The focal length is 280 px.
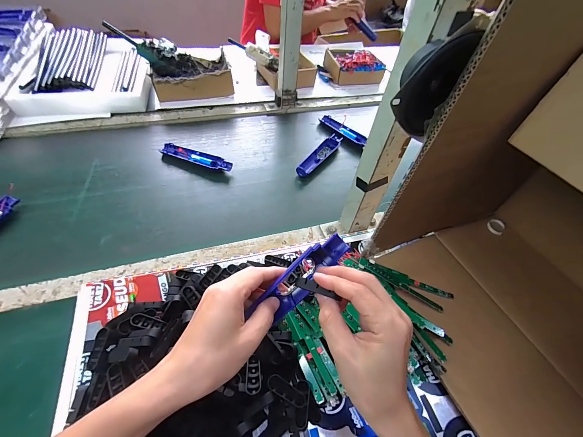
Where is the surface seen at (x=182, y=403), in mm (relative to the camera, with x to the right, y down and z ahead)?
(-85, 146, 222)

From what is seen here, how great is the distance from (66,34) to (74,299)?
874 mm

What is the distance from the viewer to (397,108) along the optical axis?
274 mm

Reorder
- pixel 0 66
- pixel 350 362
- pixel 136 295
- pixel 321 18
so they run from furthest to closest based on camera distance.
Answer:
pixel 321 18 > pixel 0 66 > pixel 136 295 > pixel 350 362

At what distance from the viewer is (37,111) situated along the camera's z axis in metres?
0.69

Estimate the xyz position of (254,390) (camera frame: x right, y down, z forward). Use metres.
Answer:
(-0.041, 0.193, 0.316)

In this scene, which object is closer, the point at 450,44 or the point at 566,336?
the point at 450,44

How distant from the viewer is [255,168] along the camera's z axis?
2.119ft

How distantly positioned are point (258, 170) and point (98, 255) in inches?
13.64

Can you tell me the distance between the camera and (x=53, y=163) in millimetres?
600

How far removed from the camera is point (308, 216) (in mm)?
582

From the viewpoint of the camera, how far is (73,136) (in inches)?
26.73

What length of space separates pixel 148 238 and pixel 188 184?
148 mm

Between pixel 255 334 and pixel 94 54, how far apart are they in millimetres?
1009

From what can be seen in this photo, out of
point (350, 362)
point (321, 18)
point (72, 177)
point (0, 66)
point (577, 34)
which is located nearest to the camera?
point (350, 362)

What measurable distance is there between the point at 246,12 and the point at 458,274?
1.27 meters

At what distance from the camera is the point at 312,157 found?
67.5 centimetres

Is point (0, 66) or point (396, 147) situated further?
point (0, 66)

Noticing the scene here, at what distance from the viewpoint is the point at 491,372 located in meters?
0.46

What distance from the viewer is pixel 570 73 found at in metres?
0.30

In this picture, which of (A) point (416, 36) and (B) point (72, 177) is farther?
(B) point (72, 177)

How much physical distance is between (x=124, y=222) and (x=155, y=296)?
181 millimetres

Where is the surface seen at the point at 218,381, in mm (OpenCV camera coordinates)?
(-61, 135, 235)
